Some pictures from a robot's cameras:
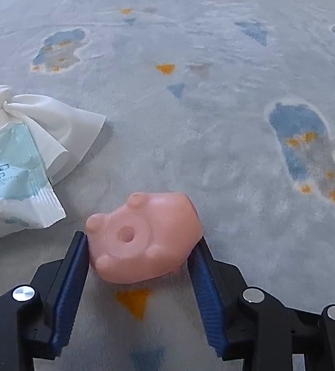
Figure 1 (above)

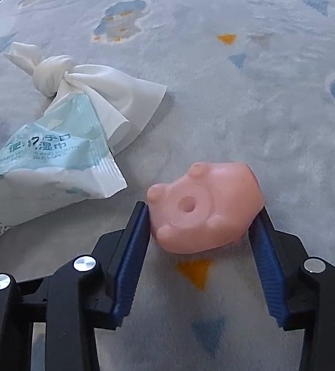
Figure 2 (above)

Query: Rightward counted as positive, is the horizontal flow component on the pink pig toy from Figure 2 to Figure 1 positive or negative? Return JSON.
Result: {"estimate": "negative"}
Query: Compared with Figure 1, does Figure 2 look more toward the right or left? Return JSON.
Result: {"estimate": "left"}
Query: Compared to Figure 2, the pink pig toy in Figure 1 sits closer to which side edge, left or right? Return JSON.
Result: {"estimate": "left"}
